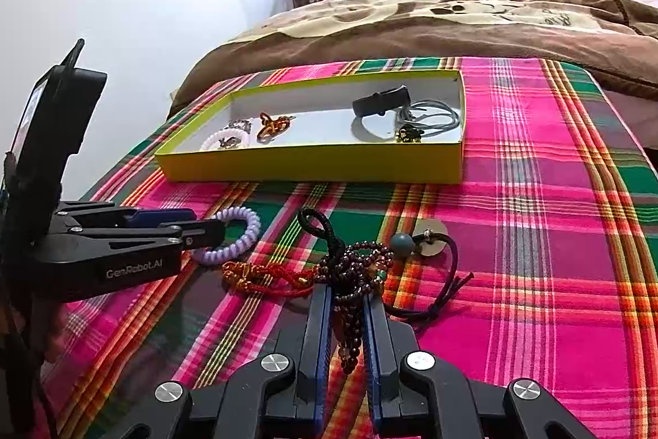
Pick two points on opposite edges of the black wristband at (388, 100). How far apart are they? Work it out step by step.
Physical span: about 5.2 cm
Endpoints: (353, 112), (409, 94)
Apparent span = sqrt((409 - 353)^2 + (112 - 94)^2) = 59 px
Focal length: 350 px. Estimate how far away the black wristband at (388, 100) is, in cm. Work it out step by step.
Depth = focal length * physical span / apparent span = 350 * 5.2 / 59 = 30.8 cm
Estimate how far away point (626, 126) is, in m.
0.239
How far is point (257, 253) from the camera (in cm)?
21.4
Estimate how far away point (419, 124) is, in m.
0.280
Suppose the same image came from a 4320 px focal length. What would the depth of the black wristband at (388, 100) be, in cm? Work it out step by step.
Depth = focal length * physical span / apparent span = 4320 * 5.2 / 59 = 380.7 cm
